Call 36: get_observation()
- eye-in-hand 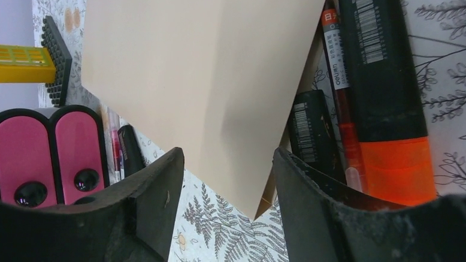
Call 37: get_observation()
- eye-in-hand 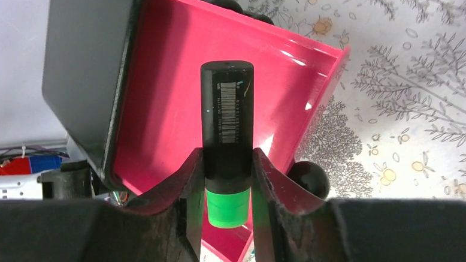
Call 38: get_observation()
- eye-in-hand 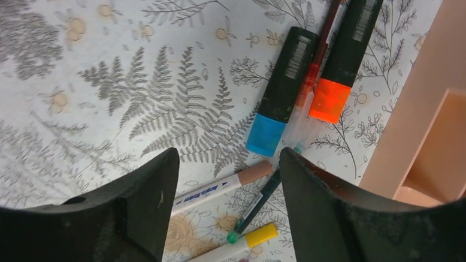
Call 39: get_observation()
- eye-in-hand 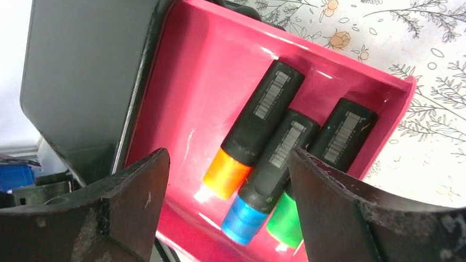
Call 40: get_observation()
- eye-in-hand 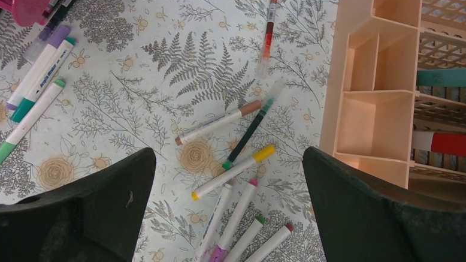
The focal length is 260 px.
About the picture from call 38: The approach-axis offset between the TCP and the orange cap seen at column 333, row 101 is 2.5 inches.
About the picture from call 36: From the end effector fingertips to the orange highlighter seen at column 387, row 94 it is 3.3 inches.
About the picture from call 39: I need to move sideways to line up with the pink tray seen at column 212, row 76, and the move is 0.5 inches left.
